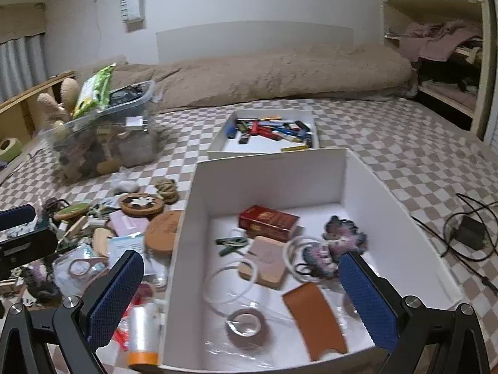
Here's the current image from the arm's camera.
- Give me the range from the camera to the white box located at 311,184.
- It's roughly 0.400 metres from the lens.
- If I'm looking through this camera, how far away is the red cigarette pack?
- Its depth is about 0.355 metres.
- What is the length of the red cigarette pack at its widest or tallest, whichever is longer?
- Roughly 0.091 metres.
